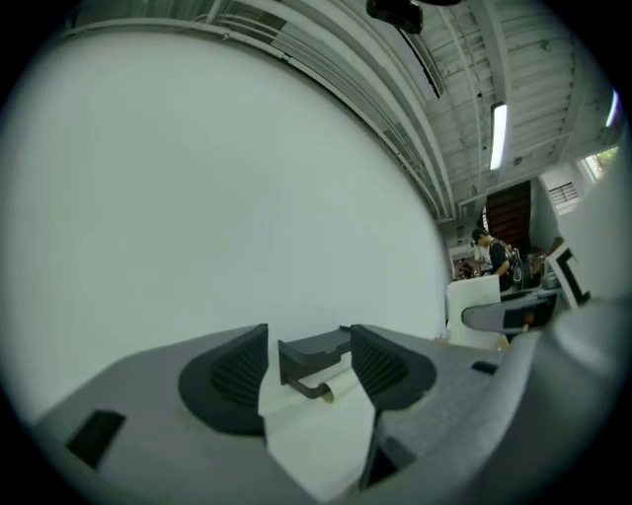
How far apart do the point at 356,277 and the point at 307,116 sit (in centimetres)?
71.6

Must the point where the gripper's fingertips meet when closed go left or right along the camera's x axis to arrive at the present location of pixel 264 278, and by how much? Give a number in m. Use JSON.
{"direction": "left", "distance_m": 0.109}

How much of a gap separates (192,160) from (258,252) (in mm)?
243

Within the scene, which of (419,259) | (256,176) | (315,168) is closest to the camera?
(256,176)

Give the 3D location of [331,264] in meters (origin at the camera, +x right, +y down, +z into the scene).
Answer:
(0.038, 0.031, 0.396)

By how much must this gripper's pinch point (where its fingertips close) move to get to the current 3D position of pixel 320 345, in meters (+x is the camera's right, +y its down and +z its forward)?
(-0.002, 0.110, 0.128)

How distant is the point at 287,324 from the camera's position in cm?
27.9

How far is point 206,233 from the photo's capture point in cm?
22.6

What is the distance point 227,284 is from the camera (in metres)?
0.230

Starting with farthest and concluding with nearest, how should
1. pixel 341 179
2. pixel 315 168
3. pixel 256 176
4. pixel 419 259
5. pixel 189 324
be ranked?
pixel 419 259 > pixel 341 179 > pixel 315 168 > pixel 256 176 > pixel 189 324

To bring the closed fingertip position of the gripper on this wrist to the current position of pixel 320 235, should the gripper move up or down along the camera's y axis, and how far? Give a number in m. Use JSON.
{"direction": "up", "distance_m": 0.102}

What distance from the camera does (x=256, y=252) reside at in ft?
0.909

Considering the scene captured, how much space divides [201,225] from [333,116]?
3.162 ft

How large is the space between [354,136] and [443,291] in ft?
7.682

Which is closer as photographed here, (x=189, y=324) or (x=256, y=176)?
(x=189, y=324)

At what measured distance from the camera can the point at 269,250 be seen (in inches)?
11.62

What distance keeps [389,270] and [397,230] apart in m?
0.333

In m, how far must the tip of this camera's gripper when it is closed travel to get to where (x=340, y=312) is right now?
0.290

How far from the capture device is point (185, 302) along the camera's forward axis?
0.181 m

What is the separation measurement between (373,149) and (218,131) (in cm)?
114.6

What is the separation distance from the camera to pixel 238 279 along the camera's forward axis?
244 millimetres

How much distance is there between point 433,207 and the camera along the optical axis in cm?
257.2

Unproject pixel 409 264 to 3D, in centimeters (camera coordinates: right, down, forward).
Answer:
(57.0, 7.2, 83.2)

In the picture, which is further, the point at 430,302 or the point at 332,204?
the point at 430,302

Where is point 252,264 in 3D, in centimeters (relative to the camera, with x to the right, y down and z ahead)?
(-12.1, 2.2, 26.6)

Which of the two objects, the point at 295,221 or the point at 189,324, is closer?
the point at 189,324

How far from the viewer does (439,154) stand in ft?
3.969
